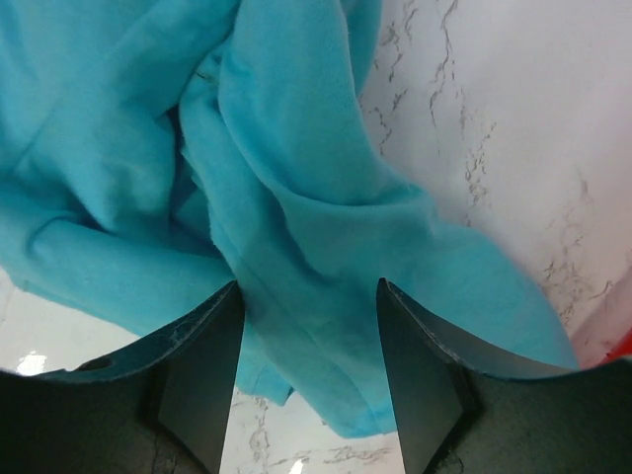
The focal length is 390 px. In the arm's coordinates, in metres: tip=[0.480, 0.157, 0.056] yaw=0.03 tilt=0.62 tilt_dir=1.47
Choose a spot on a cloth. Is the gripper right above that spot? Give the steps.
Cloth: at (188, 152)
Going straight down, the gripper lands at: (309, 291)
Gap right in the picture ~ -0.042 m
Gap up in the picture ~ 0.052 m
Picture right, in the arm's axes = (cos(yaw), sin(yaw)) = (cos(0.03), sin(0.03)) = (1.000, 0.030)
Picture up, in the arm's axes = (-sin(yaw), cos(yaw)) = (-0.030, 1.000)
Move = gap right * picture right + gap up * picture up = -0.042 * (1.000, 0.030) + 0.052 * (-0.030, 1.000) = (-0.044, 0.051) m
Target = tip + move = (0.480, 0.157) + (-0.044, 0.051) = (0.436, 0.208) m
Length of the move = sqrt((-0.044)**2 + 0.051**2) = 0.067 m
Lined up (within 0.02 m)? 0.067 >= 0.02, so no
